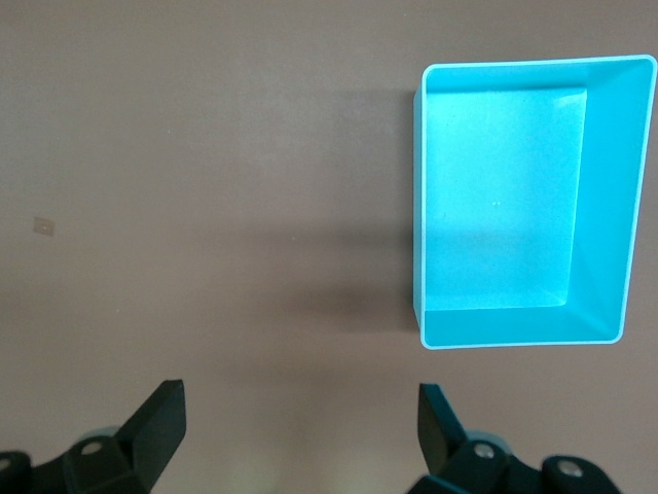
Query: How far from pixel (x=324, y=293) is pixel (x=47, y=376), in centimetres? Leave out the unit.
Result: 45.1
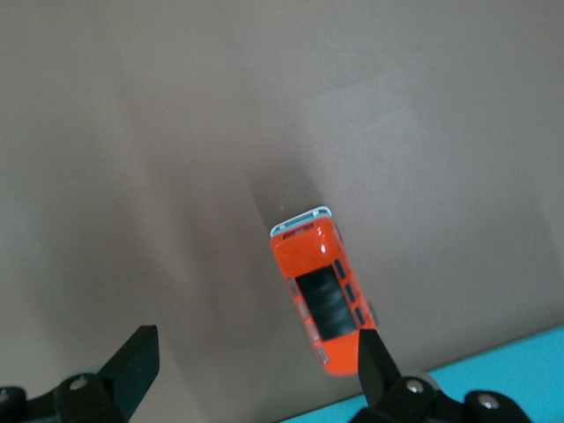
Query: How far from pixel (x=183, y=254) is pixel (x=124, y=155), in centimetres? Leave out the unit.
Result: 9.8
